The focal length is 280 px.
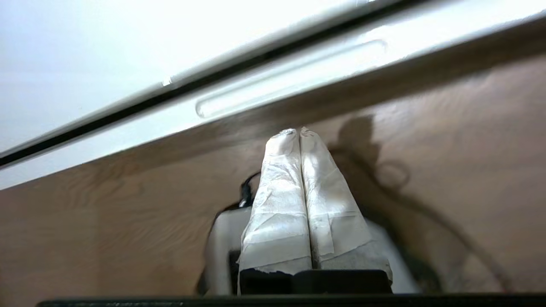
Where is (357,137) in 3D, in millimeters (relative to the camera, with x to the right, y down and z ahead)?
(222, -49, 734)

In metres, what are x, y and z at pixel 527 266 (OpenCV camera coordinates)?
(0.641, 0.278, 0.684)

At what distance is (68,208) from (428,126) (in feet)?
4.650

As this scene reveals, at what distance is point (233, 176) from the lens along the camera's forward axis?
0.879 metres

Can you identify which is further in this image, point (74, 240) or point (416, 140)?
point (74, 240)

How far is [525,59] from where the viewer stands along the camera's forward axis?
1.927ft

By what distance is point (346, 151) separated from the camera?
0.754 meters

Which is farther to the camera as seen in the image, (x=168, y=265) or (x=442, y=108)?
(x=168, y=265)

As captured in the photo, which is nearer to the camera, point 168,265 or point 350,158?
point 350,158

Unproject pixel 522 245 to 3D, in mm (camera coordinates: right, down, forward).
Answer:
(621, 224, 677)

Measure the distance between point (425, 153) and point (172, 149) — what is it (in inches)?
30.40

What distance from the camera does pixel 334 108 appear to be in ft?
2.398

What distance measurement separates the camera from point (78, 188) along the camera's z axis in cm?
113.3

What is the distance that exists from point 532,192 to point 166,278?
119.1 cm

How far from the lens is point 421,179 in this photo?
0.712 metres

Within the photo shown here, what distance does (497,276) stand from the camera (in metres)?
0.710

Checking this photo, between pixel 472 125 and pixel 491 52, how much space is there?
16.5cm

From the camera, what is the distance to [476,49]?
60.9cm

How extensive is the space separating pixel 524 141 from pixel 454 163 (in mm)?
147

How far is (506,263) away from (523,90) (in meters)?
0.436

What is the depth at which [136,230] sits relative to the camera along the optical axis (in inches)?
42.21
